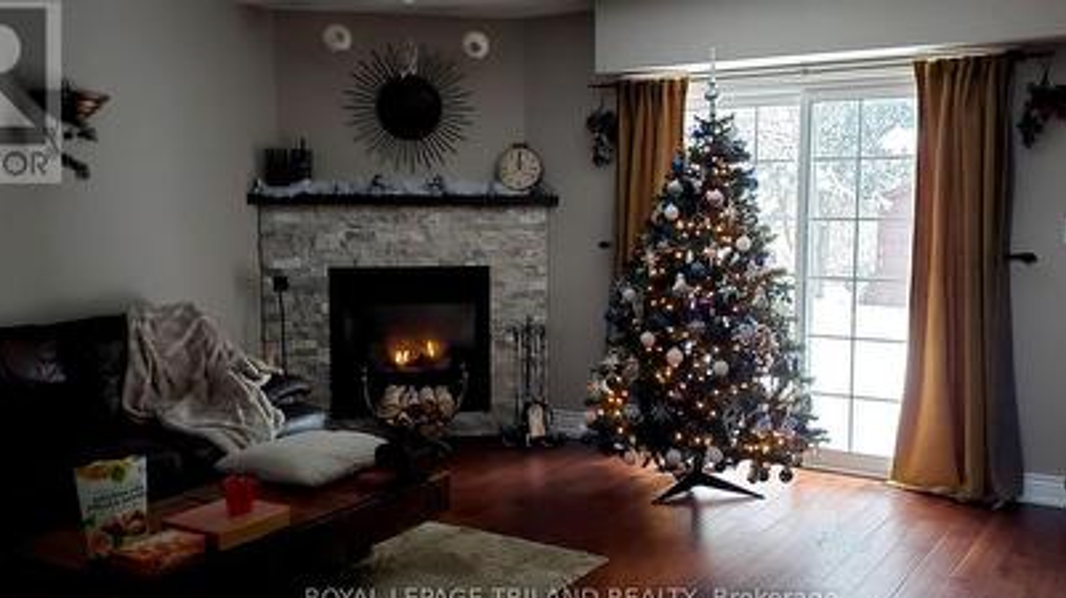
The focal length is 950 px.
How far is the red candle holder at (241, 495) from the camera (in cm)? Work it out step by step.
Opposite edges: (237, 474), (237, 516)
True span ≈ 12.5 cm
Span in pixels = 516 - 474 = 42 px
Distance = focal length × true span / span in pixels = 950 × 12.5 / 42 = 282.7 cm
